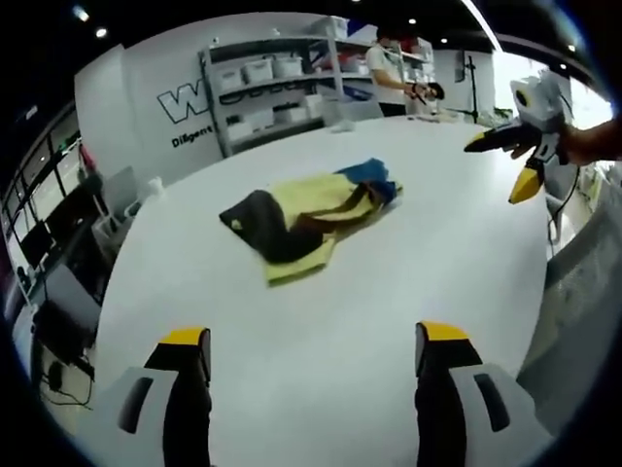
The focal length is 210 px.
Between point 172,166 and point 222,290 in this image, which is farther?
point 172,166

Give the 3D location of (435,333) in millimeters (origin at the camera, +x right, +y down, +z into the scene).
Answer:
(61, 50, 82)

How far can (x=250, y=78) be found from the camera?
5.268 ft

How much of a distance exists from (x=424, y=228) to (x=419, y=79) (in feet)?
13.923

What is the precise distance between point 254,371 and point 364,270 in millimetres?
167

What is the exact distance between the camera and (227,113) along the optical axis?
6.983 ft

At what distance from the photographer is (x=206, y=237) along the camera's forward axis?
14.14 inches

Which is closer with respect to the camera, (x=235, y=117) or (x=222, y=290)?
(x=222, y=290)

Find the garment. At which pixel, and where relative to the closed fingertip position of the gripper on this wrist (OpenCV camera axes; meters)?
[306,220], offset (-0.009, -0.068, 0.156)

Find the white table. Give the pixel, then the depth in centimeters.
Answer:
[390,311], 19.1 centimeters

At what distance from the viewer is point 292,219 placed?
299 mm

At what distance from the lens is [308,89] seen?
8.455 feet

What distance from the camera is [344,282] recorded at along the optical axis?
23.3 centimetres

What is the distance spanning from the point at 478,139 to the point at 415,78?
4019 mm

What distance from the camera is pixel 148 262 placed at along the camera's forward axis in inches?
12.86

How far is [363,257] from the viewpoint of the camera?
261 mm

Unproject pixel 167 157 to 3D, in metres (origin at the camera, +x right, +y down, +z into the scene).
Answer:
(-1.777, -0.916, 1.901)

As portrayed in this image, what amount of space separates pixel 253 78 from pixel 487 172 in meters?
2.177

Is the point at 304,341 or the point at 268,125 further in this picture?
the point at 268,125
